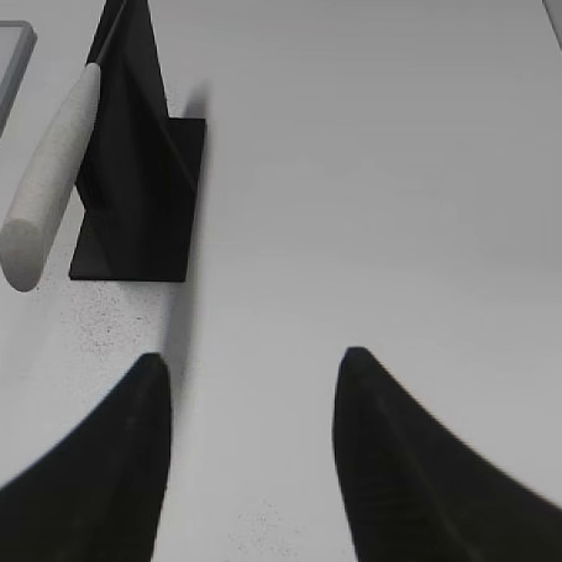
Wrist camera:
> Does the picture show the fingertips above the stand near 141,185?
no
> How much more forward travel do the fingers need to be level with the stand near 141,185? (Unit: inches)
11.2
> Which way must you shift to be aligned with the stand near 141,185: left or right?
left
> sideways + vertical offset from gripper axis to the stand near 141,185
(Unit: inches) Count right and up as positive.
-2.7, -1.5
